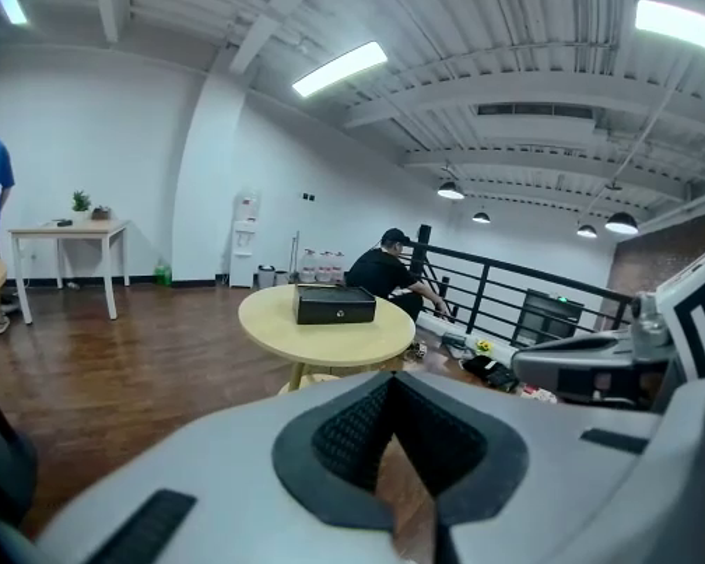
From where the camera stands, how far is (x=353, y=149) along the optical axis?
3.377m

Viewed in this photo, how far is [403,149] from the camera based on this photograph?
396.0 cm

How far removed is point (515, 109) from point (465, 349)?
9.024 feet

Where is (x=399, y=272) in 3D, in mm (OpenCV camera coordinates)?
(367, -76, 1634)

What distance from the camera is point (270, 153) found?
8.570 feet

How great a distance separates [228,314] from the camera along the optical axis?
1.992 metres

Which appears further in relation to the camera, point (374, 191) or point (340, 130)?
point (374, 191)

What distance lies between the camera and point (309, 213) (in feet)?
10.836

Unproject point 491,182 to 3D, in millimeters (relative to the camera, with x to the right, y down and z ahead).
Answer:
(3431, -2508, 4230)

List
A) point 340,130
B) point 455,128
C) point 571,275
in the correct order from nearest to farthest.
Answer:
point 455,128 → point 340,130 → point 571,275

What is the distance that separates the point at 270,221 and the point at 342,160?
5.295 feet

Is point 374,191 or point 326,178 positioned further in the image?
point 374,191

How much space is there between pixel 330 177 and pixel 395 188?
1.626 metres

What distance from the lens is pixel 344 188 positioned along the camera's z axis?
356.1 centimetres

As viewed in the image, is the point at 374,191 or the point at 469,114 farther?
the point at 374,191

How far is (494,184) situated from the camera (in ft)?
13.732

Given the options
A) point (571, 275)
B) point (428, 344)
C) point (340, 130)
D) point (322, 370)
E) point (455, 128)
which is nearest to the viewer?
point (322, 370)

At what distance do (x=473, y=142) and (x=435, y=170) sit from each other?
6.533 feet

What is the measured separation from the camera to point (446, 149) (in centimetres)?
335.9

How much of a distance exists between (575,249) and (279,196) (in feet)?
22.155

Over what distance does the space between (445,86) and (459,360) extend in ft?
9.749

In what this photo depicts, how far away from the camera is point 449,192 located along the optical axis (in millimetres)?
3200

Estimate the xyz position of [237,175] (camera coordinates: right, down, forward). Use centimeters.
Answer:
(-153.6, -133.4, 245.3)
